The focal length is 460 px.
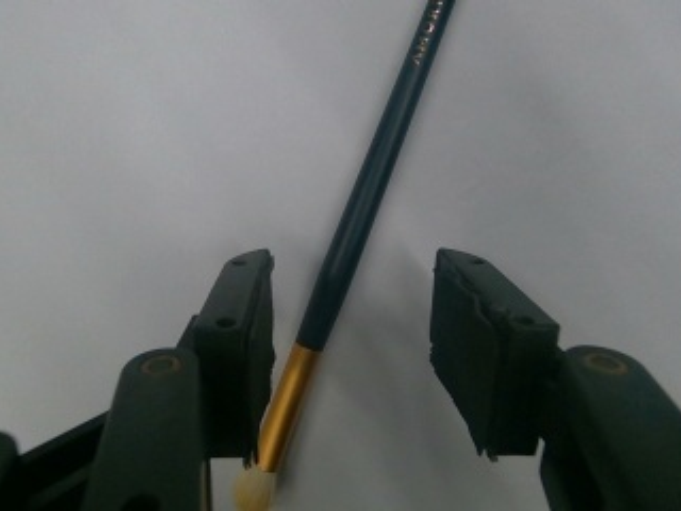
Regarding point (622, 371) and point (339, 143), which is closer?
point (622, 371)

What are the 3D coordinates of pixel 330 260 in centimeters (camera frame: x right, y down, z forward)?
(-0.3, 0.1, 11.5)

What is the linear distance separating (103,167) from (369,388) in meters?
0.090

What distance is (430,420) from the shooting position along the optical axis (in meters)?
0.121

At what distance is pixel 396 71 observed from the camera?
0.368ft

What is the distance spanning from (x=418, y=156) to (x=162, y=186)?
65 millimetres

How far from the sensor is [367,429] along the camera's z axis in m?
0.121

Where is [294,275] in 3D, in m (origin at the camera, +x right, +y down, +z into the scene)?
(-0.012, 0.005, 0.118)

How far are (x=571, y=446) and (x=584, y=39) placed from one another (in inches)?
3.67

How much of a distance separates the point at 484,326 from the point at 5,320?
123 millimetres

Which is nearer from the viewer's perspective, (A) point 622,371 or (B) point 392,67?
(A) point 622,371

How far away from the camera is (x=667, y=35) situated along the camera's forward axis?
110mm

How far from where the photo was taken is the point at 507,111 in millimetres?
113

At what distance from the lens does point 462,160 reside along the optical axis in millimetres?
114

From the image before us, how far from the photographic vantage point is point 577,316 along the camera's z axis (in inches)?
4.62

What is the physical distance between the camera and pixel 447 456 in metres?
0.122
